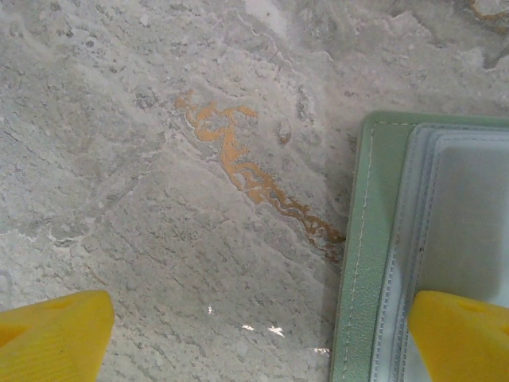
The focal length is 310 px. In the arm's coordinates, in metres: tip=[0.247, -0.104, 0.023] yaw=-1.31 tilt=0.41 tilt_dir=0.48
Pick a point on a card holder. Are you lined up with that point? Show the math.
Card holder: at (449, 238)
Going straight down, the gripper lands at: (266, 294)
Error right in the picture ≈ 0.055 m
Error up in the picture ≈ 0.020 m
Picture right, in the arm's axes = (cos(yaw), sin(yaw)) = (cos(-1.31), sin(-1.31)) = (0.258, -0.966)
Picture up, in the arm's axes = (-sin(yaw), cos(yaw)) = (0.966, 0.258)
Move = error right × picture right + error up × picture up = 0.055 × (0.258, -0.966) + 0.020 × (0.966, 0.258) = (0.034, -0.048) m
Target = tip + move = (0.247, -0.104) + (0.034, -0.048) = (0.281, -0.152) m
Length of the move = √(0.034² + (-0.048)²) = 0.059 m
Lined up (within 0.02 m)? 0.059 ≥ 0.02, so no
